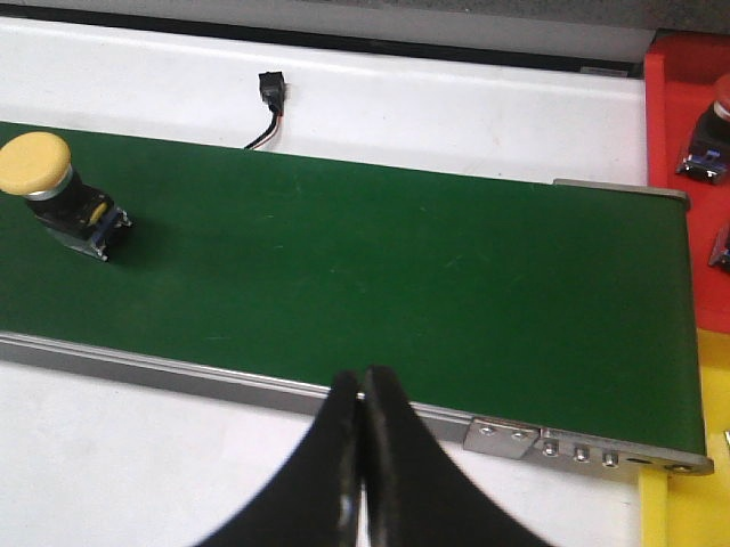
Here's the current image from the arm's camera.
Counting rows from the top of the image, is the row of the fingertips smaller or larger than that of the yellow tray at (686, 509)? The row number is smaller for the fingertips.
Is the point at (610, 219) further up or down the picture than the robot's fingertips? In the picture, the point at (610, 219) appears further up.
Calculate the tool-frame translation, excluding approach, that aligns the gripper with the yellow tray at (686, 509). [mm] It's 176 mm to the right and 170 mm down.
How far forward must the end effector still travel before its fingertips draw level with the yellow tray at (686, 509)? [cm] That'd be 14.9 cm.
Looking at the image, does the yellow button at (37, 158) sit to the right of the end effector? no
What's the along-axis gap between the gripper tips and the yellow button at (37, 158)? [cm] I'd say 18.1 cm.
